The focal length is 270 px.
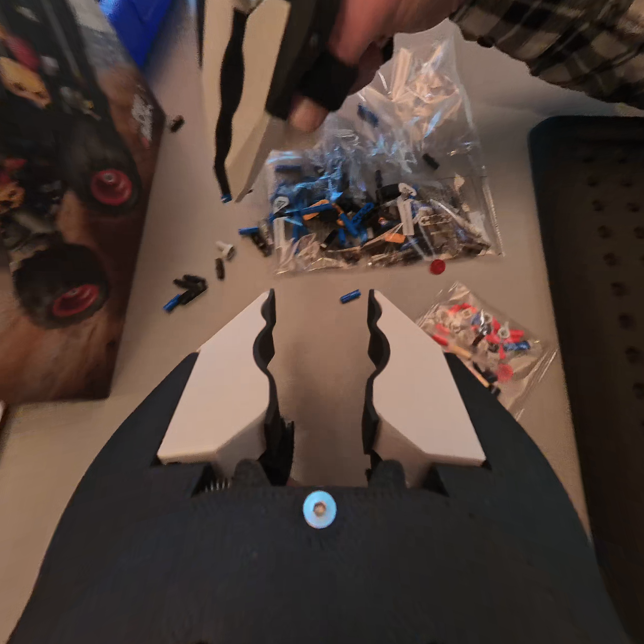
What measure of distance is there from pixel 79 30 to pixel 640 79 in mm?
356

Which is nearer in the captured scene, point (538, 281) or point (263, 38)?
point (263, 38)

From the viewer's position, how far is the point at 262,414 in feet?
0.232

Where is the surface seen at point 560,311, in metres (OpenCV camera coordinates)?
(0.168, -0.007, 0.191)

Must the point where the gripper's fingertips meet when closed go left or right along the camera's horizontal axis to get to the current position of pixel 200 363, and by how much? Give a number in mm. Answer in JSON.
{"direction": "left", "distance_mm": 39}

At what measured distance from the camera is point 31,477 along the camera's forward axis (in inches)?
7.09

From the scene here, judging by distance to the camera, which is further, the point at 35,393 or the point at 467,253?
the point at 467,253

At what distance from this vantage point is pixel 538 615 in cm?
3.8

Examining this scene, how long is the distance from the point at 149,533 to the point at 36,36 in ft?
0.802

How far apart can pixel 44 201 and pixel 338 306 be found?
18.2 cm

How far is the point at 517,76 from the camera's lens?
9.96 inches

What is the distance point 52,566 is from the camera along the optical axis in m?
0.046

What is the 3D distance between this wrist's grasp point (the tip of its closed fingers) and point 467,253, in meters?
0.133

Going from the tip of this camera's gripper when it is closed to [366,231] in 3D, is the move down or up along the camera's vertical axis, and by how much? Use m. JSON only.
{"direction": "up", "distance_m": 0.055}

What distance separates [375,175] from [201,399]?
0.732 ft

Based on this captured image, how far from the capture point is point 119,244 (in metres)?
0.201

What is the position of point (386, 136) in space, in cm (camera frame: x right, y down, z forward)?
(5.7, -16.4, 23.8)

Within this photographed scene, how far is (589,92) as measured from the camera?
0.195 meters

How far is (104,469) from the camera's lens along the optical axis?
5.9 centimetres

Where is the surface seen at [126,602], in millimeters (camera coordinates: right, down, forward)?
(-28, 41, 39)

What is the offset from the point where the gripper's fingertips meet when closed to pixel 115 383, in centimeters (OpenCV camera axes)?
(-14.9, 6.0, 4.3)

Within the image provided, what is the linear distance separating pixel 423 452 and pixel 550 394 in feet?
0.578

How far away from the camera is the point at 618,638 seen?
0.128 feet

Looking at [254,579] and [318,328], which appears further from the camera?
[318,328]

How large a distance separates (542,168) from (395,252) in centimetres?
13.9

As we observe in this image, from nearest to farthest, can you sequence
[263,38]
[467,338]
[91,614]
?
[91,614]
[263,38]
[467,338]

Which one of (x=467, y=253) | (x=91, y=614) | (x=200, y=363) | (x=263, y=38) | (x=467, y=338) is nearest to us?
(x=91, y=614)
